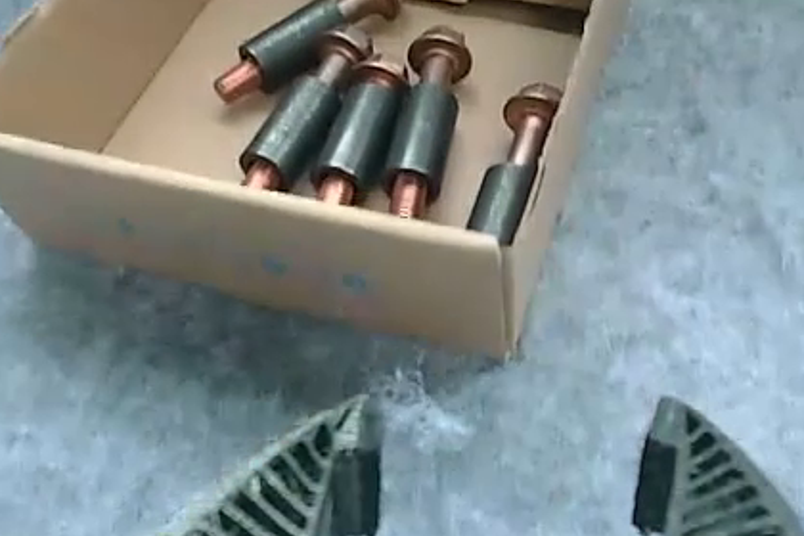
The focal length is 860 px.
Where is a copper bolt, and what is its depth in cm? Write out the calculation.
Position in the image: (531, 111)
Edge pixels: (511, 160), (540, 83)
Apparent size = √((540 - 511)² + (160 - 83)²) = 82 px
Physical size ≈ 2.5 cm
Depth = focal length · physical size / apparent size = 860 · 2.5 / 82 = 26.2 cm
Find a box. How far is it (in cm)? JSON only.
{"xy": [96, 133], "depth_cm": 27.8}
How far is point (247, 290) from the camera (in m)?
0.242
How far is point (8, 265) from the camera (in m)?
0.262
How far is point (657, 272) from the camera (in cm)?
23.8
